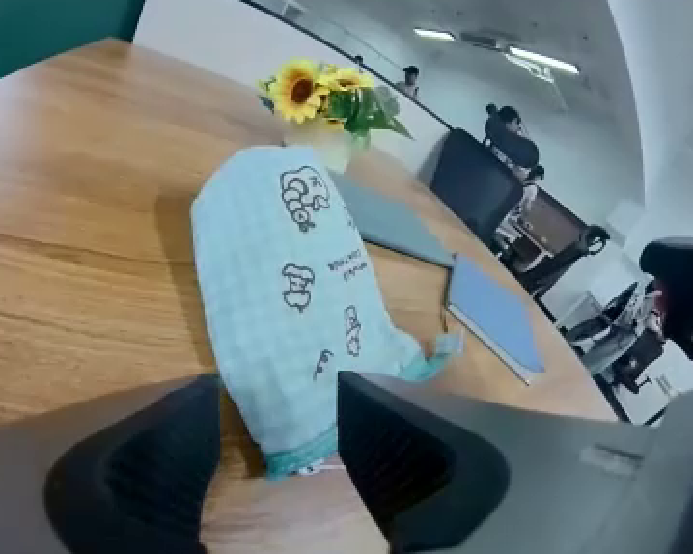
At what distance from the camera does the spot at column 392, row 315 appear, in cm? 26.4
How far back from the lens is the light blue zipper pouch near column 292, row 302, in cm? 14.8
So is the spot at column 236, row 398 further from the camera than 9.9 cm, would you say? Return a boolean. True
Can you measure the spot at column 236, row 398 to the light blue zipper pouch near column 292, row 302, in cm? 5.4
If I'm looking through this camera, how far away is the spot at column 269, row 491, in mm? 110
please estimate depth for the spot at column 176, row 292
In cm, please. 14.6
